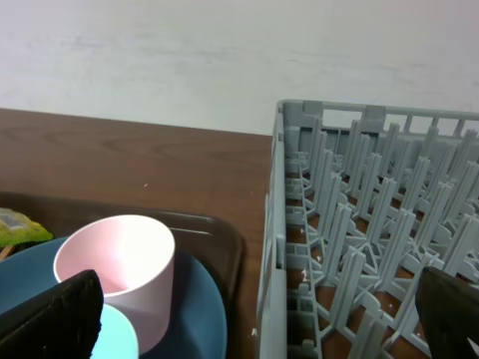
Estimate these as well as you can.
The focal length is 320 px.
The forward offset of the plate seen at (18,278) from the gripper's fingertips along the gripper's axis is 0.12 m.
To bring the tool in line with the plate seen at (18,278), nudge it left.
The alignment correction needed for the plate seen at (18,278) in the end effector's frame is 0.18 m left and 0.10 m down.
